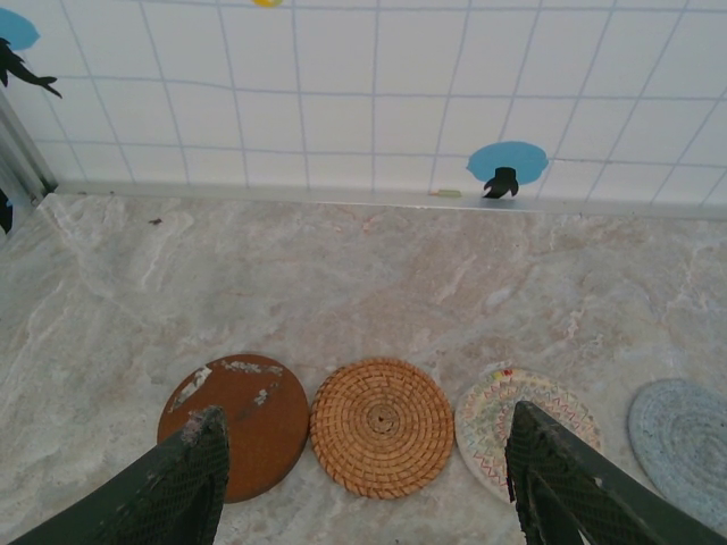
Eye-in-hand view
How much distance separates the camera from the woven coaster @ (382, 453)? Approximately 316 millimetres.
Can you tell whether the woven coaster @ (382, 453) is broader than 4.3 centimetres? yes
